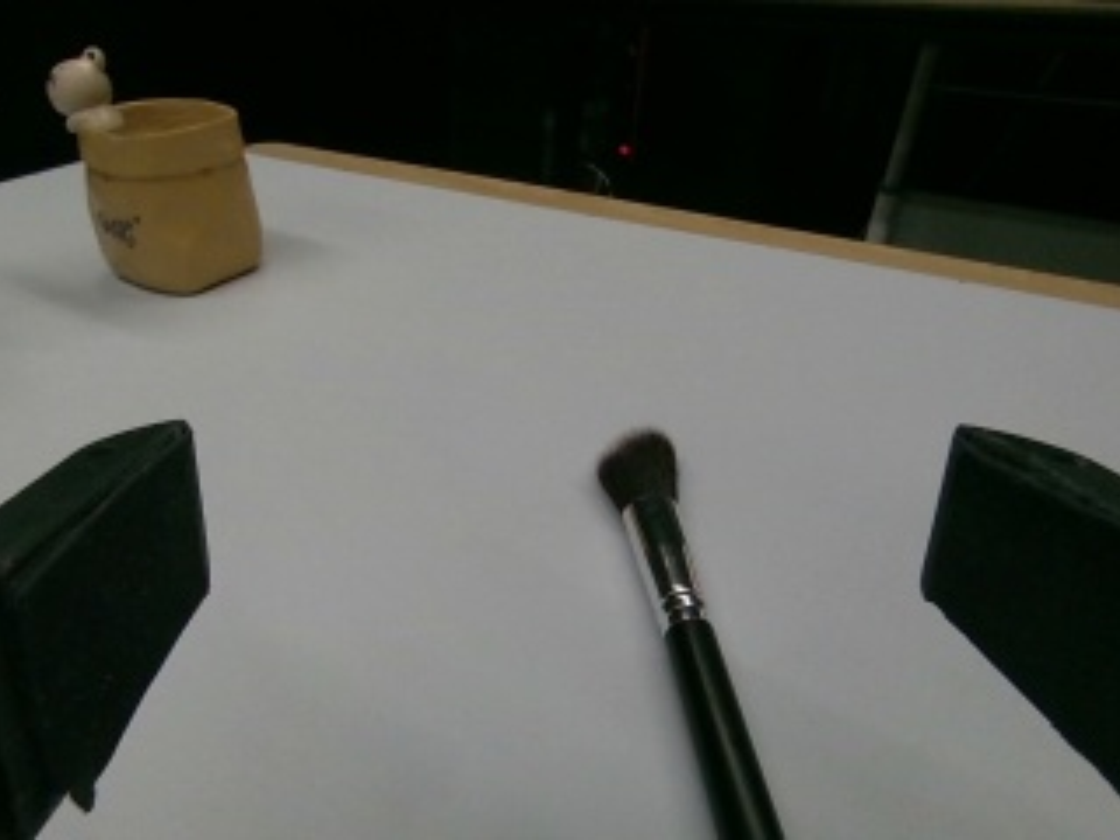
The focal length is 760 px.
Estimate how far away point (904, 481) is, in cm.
23.7
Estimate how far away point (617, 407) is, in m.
0.277
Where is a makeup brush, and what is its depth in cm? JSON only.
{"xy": [638, 463], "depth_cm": 22.2}
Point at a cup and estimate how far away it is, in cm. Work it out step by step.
Location: (173, 215)
Edges: (89, 212), (250, 178)
Span in pixels = √((250 - 89)² + (212 - 178)²) = 165 px
Actual span ≈ 7.8 cm
Distance from the camera = focal length · actual span / span in pixels = 760 · 7.8 / 165 = 35.9 cm
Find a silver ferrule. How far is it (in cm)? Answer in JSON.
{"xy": [652, 530], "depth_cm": 20.2}
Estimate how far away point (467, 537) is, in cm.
21.9
